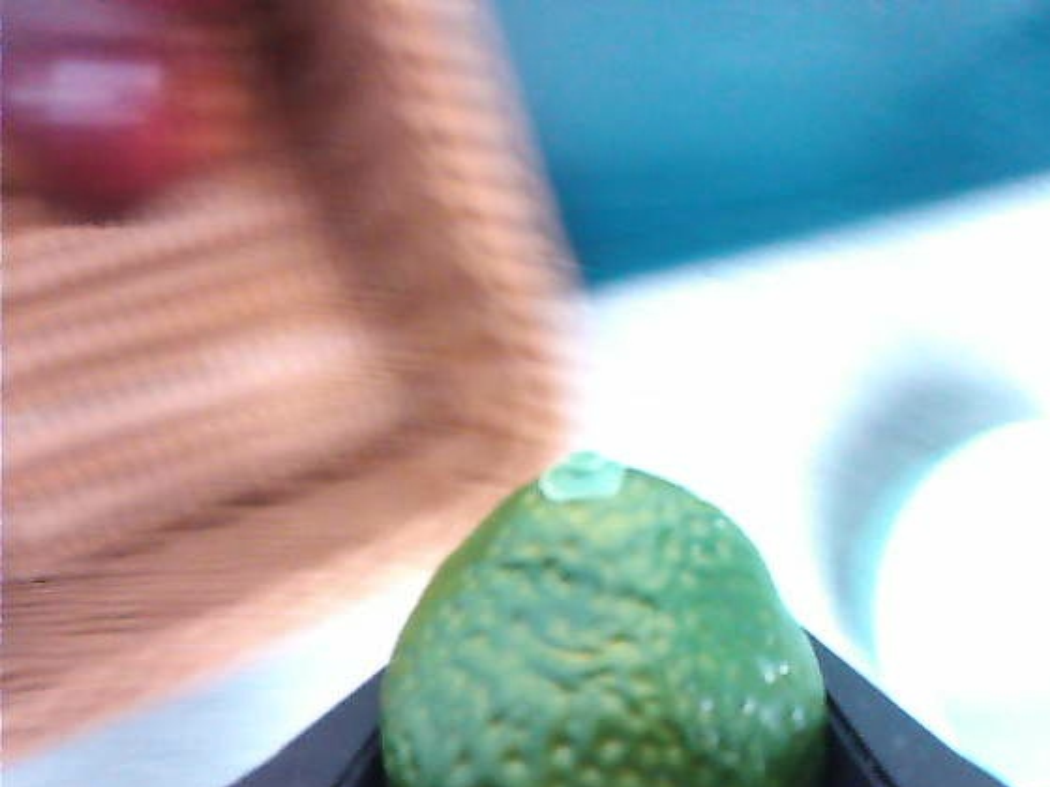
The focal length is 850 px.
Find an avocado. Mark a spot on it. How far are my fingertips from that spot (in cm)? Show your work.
Where the fingertips would meet: pixel (621, 654), depth: about 12.3 cm
Avocado: pixel (604, 703), depth: about 7.5 cm
Forward = object depth - fingertip depth = 7.5 - 12.3 = -4.8 cm
Right of the fingertips: about -0.2 cm
Down from the fingertips: about -0.7 cm
Distance = sqrt(forward^2 + right^2 + down^2) = sqrt((-4.8)^2 + (-0.2)^2 + (-0.7)^2) = 4.9 cm
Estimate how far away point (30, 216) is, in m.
0.239
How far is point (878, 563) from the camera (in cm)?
32.2
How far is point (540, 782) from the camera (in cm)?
7.4
